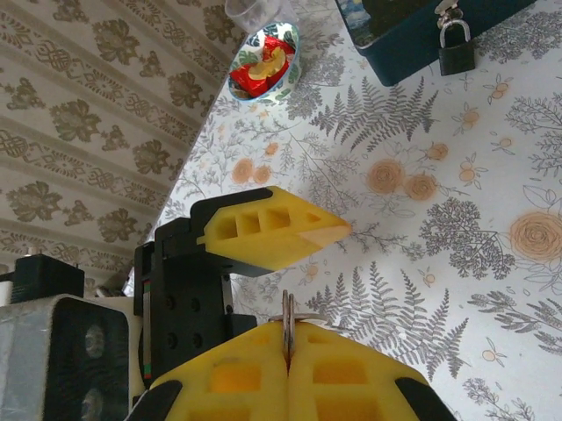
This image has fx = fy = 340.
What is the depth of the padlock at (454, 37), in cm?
31.4
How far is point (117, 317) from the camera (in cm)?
12.7
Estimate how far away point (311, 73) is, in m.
0.481
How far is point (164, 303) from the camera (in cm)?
14.9
